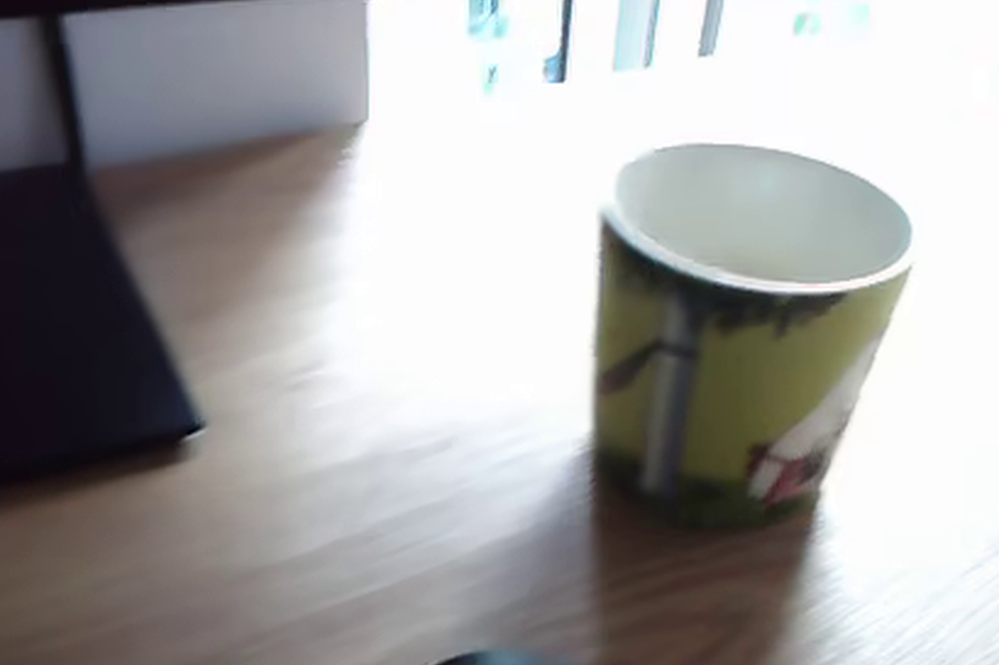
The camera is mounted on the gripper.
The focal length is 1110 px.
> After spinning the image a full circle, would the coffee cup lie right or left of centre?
Right.
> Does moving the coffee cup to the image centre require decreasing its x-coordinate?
Yes.
